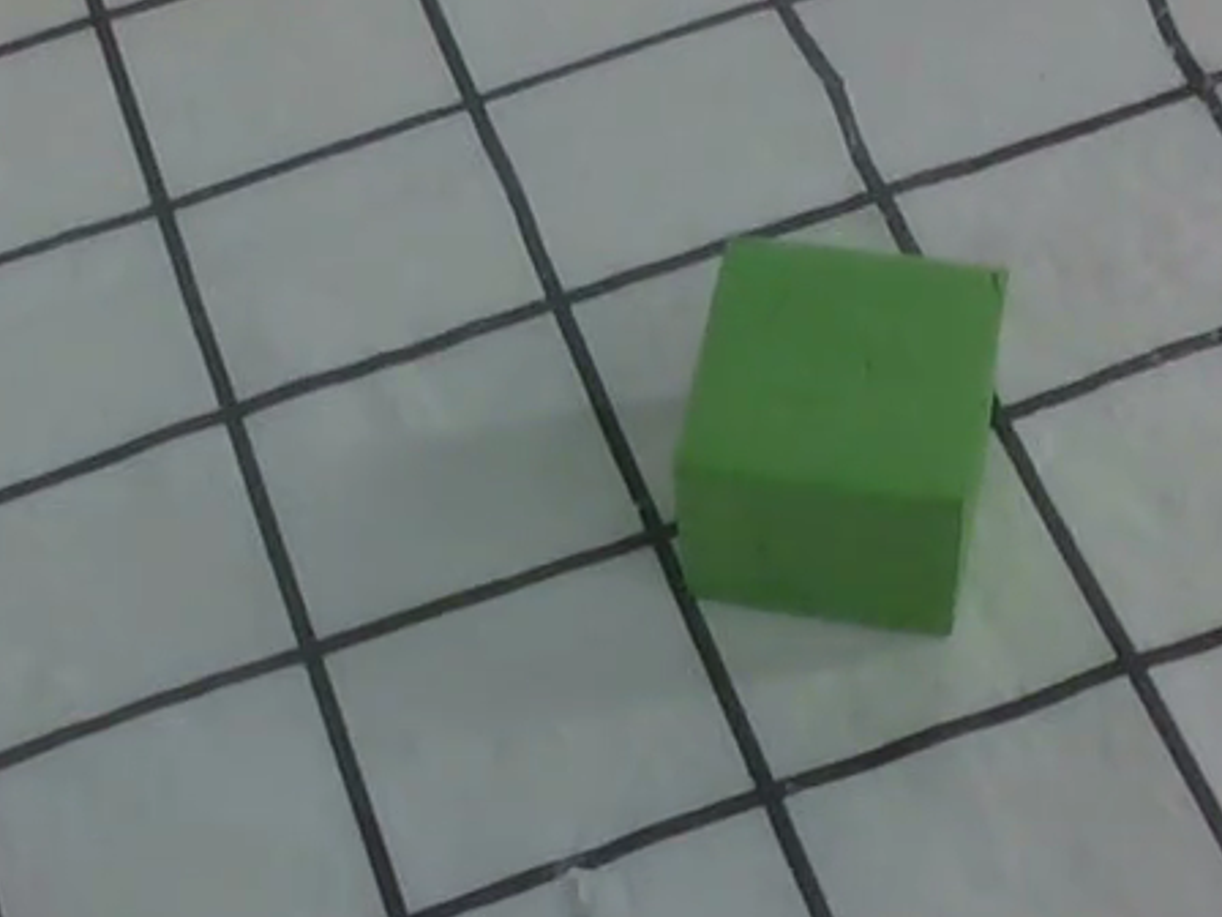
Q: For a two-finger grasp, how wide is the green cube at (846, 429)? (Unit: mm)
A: 35 millimetres
